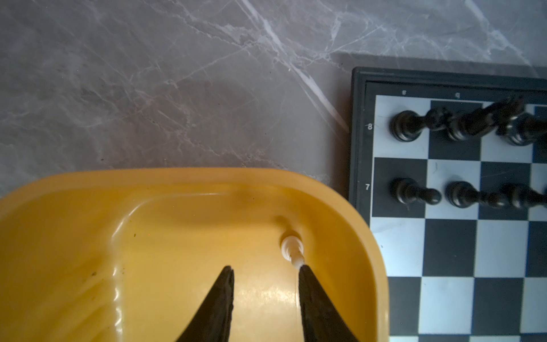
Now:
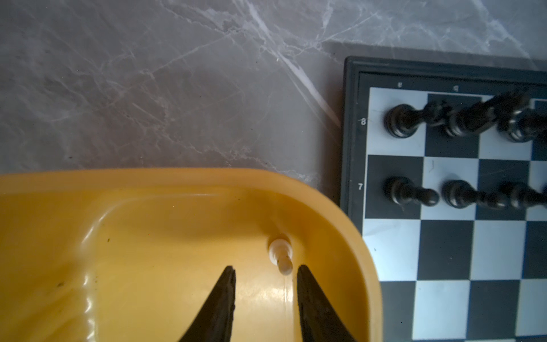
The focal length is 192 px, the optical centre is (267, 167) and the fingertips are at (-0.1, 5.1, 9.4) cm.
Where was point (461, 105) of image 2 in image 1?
[462, 111]
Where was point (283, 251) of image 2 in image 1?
[295, 247]
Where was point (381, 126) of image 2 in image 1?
[386, 131]
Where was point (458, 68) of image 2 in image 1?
[459, 77]
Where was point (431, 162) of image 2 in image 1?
[434, 164]
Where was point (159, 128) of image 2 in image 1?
[181, 133]
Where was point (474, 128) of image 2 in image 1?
[474, 133]
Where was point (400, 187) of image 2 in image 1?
[405, 187]
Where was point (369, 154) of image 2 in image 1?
[376, 157]
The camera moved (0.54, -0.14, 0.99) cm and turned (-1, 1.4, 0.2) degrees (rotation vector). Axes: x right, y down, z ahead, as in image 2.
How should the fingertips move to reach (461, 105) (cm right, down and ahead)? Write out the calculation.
Same point in image 1: (462, 111)
Lens distortion: small
With the camera's turn undone = (462, 111) rotated by (1, -1.4, -0.2) degrees = (453, 108)
Parallax in x = 453 - 461 = -8 px, too small to triangulate
Depth by eye ~ 10.9 cm
Right of the camera ~ 11.1 cm
Down from the camera ~ -3.3 cm
From the fingertips = (right, down, depth) - fingertips = (11.1, -3.3, 10.9) - (-0.1, 5.1, 9.4) = (11.2, -8.4, 1.5) cm
Would the fingertips close on that exact spot? no
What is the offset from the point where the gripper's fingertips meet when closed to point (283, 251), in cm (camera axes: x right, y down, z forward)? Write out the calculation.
Same point in image 1: (295, 247)
Lens distortion: small
With the camera's turn undone = (295, 247) rotated by (1, -1.4, -0.2) degrees = (290, 243)
Parallax in y = 243 - 251 = -8 px, too small to triangulate
Depth by eye ~ 12.1 cm
Right of the camera ~ 1.0 cm
Down from the camera ~ 5.0 cm
From the fingertips = (right, down, depth) - fingertips = (1.0, 5.0, 12.1) - (-0.1, 5.1, 9.4) = (1.1, -0.1, 2.7) cm
Would the fingertips close on that exact spot? no
